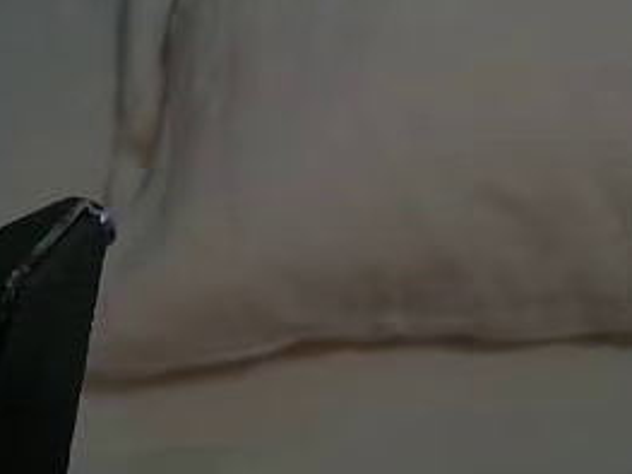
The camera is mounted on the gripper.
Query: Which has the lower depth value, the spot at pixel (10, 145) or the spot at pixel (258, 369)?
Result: Looks like the spot at pixel (258, 369).
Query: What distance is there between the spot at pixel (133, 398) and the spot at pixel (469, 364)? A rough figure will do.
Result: They're about 13 cm apart.
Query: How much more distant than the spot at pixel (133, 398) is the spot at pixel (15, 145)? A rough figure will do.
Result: 8 cm farther.
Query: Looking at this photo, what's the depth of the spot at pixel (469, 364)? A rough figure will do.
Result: 37 cm from the camera.
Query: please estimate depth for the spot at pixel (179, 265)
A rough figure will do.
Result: 34 cm from the camera.
